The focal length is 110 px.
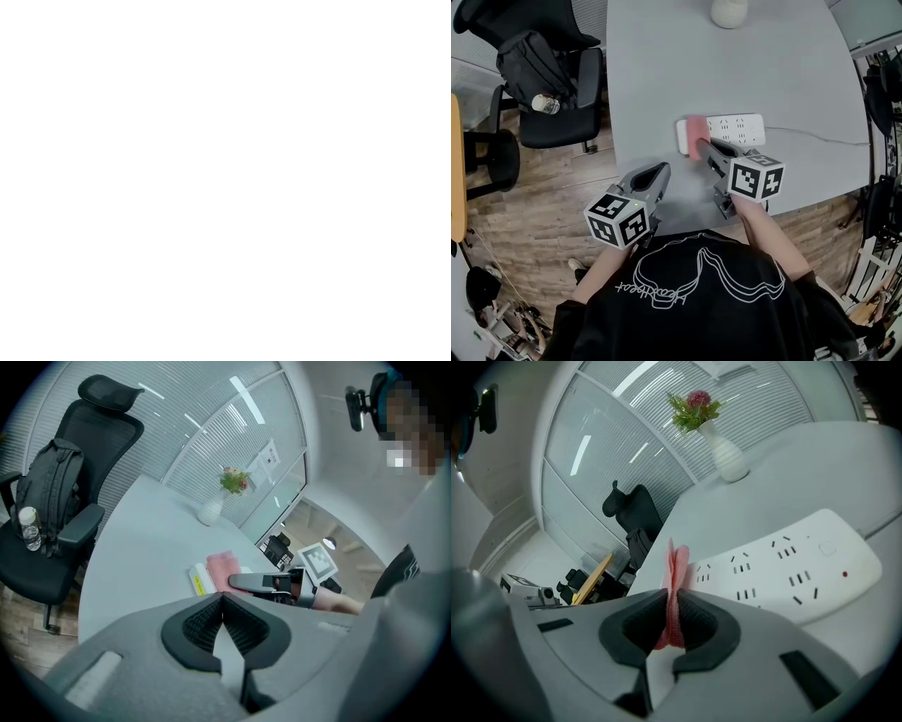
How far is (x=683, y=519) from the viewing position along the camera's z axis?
383 mm

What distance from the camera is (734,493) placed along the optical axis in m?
0.263

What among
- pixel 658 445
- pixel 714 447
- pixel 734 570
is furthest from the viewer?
pixel 658 445

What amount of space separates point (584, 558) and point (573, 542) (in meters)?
0.429

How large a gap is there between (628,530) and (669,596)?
37.81 inches

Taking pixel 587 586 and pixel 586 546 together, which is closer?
pixel 587 586

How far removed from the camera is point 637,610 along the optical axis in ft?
0.203

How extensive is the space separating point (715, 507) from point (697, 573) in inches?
8.79

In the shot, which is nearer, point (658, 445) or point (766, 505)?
point (766, 505)

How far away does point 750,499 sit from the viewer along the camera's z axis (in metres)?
0.200

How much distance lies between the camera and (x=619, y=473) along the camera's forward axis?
2.526ft

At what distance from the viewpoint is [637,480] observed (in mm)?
795

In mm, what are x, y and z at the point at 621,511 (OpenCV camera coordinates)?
(-484, -262, 877)

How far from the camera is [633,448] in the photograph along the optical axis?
24.85 inches

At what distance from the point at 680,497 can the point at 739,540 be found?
0.676 m

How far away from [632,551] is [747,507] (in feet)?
2.724

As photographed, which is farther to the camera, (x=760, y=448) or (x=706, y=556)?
(x=760, y=448)

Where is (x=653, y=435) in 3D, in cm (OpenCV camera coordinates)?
(-15.2, -72.9, 55.5)

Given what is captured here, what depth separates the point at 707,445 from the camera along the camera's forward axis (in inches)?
21.89

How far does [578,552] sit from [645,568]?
256.4cm

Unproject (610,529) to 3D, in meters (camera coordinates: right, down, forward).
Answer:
(-0.792, -0.147, 1.188)

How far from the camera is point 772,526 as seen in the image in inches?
4.96

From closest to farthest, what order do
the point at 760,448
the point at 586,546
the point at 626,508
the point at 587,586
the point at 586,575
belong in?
the point at 760,448, the point at 626,508, the point at 587,586, the point at 586,546, the point at 586,575
